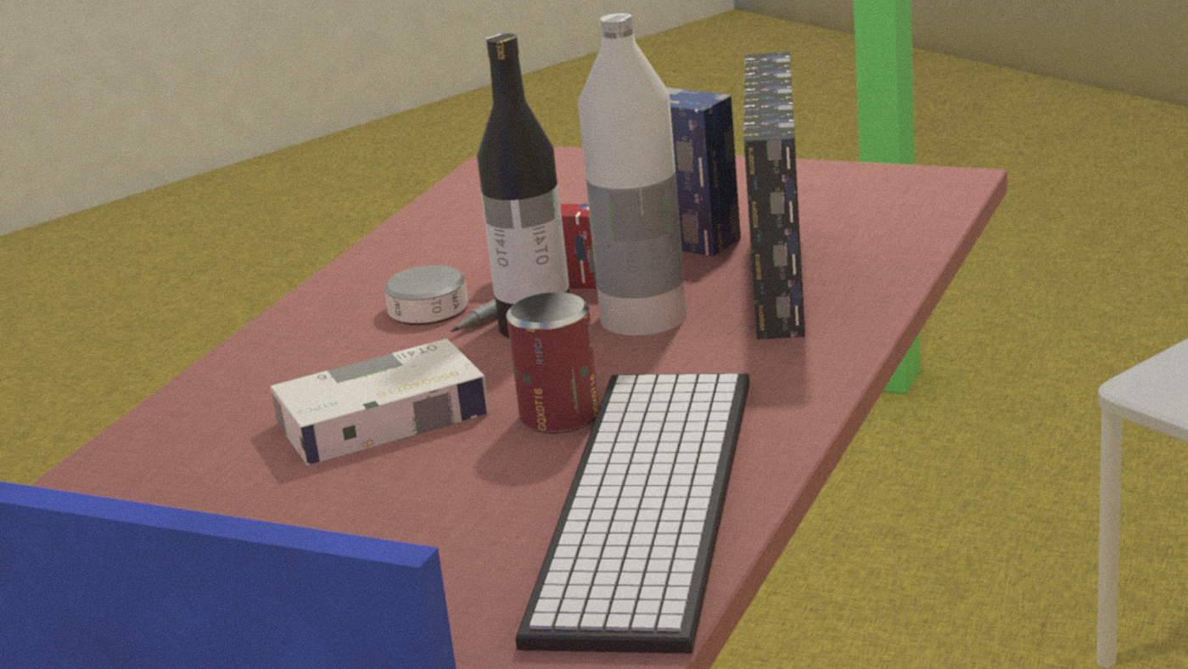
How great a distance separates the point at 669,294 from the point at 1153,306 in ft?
7.82

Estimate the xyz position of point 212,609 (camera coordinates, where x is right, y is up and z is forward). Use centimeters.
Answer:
(-20.5, -14.8, 100.7)

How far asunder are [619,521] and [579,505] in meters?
0.04

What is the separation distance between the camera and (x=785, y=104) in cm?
182.7

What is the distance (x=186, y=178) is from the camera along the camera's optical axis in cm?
534.8

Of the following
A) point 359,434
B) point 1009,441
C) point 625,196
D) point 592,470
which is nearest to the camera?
point 592,470

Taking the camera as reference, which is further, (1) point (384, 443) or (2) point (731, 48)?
(2) point (731, 48)

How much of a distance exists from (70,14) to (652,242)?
358.6cm

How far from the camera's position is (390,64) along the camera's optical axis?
18.597ft

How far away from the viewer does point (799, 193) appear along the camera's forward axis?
2.18 meters

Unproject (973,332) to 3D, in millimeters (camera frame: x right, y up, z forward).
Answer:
(797, 4, 3926)

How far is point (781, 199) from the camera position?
1.76 m

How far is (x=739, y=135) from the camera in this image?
5231 mm

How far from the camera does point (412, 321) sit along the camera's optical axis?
192.9cm

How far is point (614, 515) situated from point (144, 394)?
2713 mm

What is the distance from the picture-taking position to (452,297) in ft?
6.33

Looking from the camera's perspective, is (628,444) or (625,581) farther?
(628,444)

